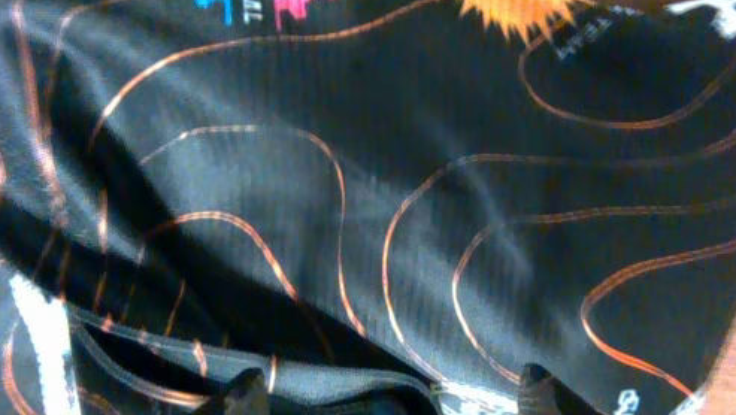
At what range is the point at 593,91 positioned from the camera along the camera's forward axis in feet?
0.37

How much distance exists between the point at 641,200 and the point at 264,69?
3.89 inches

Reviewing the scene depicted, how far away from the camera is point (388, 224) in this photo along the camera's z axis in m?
0.13

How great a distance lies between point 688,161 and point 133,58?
0.14 metres

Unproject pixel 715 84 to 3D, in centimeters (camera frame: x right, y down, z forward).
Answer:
(8.1, -2.9, 11.0)

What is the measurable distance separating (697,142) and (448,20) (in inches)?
2.67

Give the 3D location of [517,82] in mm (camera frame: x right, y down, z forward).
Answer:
(35, -29, 114)

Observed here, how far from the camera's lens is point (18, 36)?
11.6cm

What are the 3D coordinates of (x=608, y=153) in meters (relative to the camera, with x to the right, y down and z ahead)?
(0.060, -0.013, 0.118)

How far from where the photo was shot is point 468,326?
129 mm

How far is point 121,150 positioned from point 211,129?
0.03m

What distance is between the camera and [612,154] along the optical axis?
0.12 meters

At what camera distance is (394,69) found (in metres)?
0.11

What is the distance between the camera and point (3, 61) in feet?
0.39

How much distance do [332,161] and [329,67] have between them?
0.02 m

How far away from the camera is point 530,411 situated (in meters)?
0.09

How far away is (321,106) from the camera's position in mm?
117

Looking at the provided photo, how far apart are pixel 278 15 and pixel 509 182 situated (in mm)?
67
